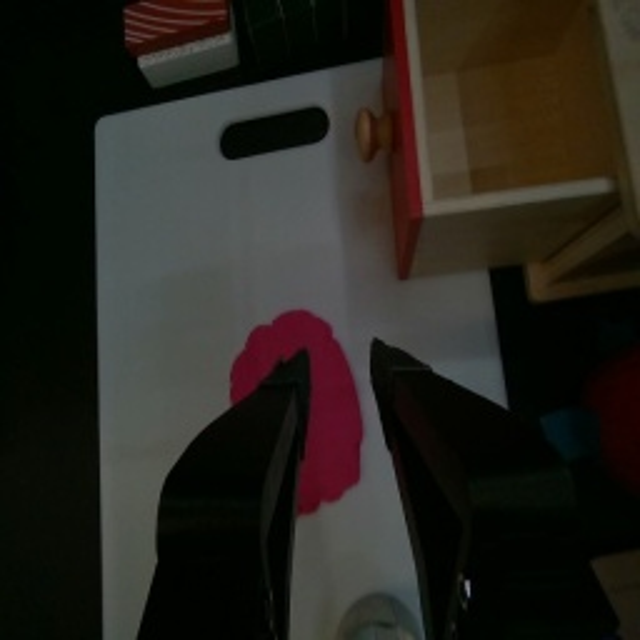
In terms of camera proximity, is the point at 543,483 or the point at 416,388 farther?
the point at 416,388

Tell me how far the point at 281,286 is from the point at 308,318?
0.091 feet

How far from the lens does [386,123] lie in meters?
0.23

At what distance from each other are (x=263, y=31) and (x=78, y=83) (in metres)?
0.17

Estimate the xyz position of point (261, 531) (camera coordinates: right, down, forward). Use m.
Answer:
(-0.010, 0.029, 0.071)

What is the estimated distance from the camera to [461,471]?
0.07 metres

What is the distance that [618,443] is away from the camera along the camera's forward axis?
22.6cm

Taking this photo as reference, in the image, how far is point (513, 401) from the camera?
0.859 ft

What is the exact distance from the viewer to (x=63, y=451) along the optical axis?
0.949 feet

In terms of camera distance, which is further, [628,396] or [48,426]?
[48,426]

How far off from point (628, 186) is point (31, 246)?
0.40 meters

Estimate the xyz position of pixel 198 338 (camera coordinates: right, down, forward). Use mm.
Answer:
(-88, 10, 290)

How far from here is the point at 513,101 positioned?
28.7 centimetres

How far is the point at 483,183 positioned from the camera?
0.922 ft

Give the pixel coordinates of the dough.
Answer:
(313, 441)

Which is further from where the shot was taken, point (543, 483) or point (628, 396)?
point (628, 396)

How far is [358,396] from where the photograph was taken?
10.73 inches

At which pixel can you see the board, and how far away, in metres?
(176,301), 0.296 metres

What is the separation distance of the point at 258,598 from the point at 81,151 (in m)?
0.35
